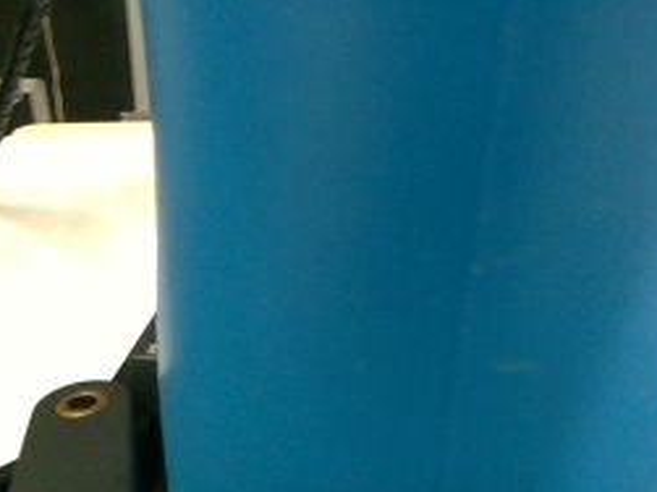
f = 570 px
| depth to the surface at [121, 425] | 7.1 cm |
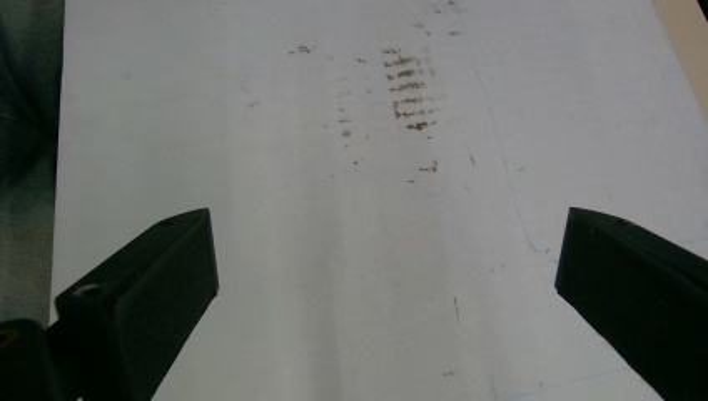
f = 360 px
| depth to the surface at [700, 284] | 6.3 cm |
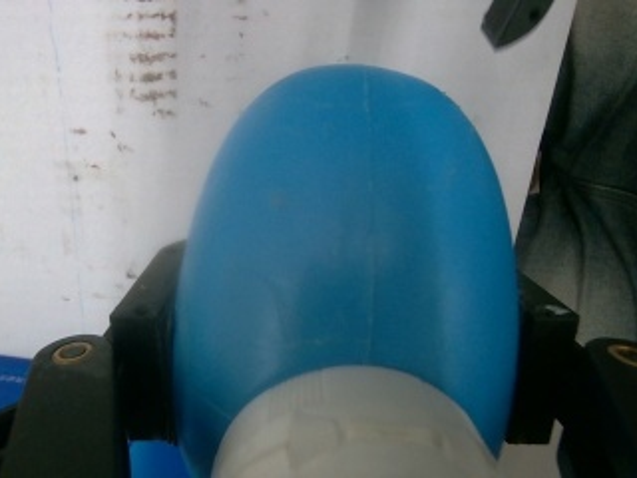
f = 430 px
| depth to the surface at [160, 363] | 7.4 cm |
